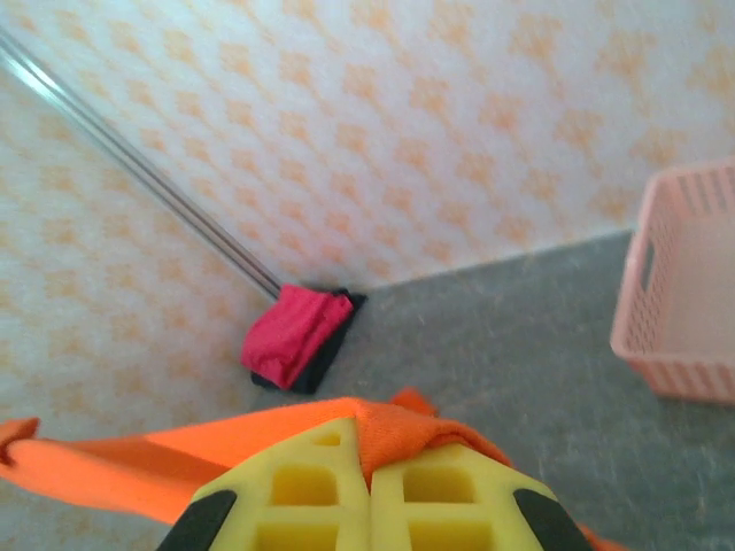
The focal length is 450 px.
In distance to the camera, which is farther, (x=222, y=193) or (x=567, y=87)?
(x=222, y=193)

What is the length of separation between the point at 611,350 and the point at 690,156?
25.0 centimetres

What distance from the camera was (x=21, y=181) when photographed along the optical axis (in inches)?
28.82

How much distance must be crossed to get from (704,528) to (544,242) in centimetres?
40.8

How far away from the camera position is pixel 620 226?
24.04 inches

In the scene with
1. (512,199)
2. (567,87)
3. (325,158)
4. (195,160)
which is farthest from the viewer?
(195,160)

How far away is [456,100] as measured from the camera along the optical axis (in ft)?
1.877

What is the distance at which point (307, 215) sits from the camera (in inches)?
32.99

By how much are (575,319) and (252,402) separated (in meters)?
0.646

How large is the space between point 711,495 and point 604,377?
142mm

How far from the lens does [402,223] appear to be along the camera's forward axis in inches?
30.23

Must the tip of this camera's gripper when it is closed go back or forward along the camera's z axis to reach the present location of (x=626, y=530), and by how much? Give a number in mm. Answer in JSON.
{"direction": "forward", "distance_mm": 292}

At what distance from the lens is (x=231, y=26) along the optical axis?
0.598 m

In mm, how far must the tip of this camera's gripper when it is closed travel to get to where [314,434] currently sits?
17

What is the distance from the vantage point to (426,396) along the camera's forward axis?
629mm

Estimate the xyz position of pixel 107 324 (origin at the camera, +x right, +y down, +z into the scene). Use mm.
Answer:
(-467, 93, 786)

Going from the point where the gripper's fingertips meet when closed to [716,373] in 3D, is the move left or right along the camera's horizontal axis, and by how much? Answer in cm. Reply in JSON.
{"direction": "right", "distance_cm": 28.3}

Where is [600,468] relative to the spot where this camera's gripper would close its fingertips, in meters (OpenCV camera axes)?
(0.220, 0.155, 0.337)

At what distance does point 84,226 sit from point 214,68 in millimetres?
377

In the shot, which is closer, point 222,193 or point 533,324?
point 533,324

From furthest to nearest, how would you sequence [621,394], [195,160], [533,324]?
[195,160], [533,324], [621,394]

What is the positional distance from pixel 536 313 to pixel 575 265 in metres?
0.089

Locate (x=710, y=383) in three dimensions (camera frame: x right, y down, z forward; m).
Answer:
(0.291, 0.097, 0.383)

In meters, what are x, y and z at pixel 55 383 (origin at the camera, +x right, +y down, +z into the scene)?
(-0.508, 0.180, 0.714)

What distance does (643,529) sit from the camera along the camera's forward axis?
378mm

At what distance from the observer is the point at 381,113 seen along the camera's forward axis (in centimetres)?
62.3

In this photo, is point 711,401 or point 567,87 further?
point 567,87
